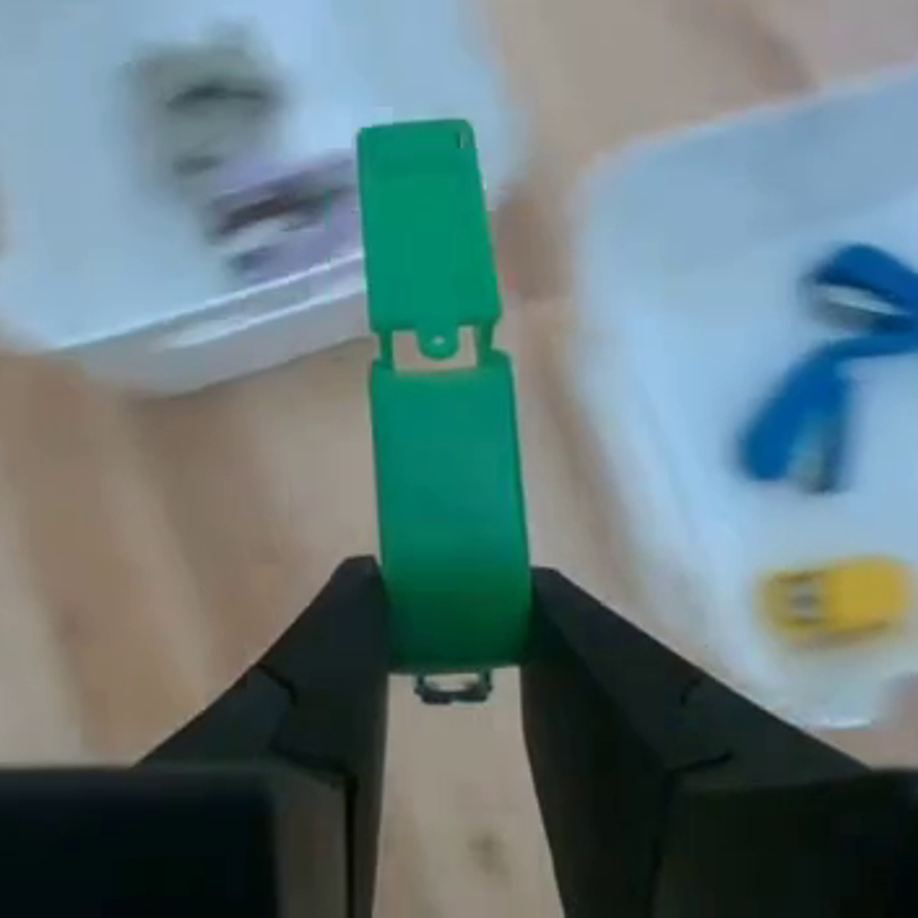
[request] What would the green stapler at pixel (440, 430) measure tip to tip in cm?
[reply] 6.7 cm
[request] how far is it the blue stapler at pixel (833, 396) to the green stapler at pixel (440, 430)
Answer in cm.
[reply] 20.0 cm
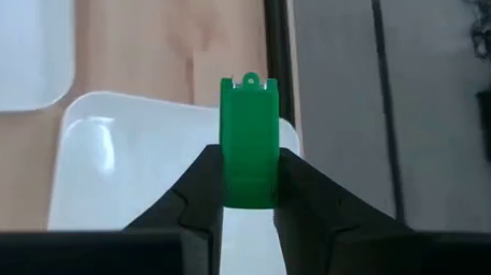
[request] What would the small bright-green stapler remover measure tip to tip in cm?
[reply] 3.9 cm
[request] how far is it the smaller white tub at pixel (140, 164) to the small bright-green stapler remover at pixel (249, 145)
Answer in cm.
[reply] 16.9 cm
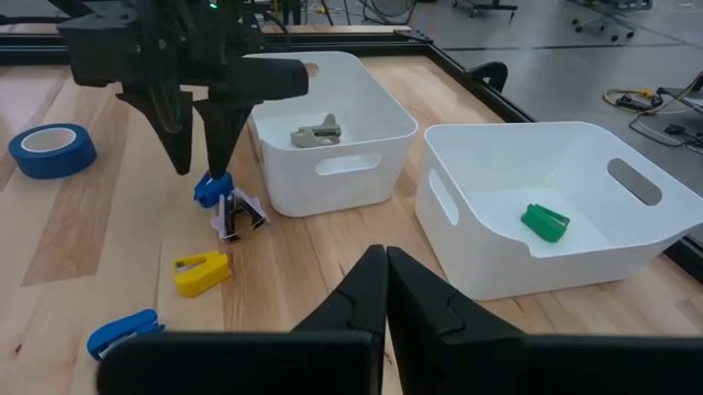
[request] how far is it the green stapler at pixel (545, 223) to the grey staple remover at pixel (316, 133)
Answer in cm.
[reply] 24.9 cm
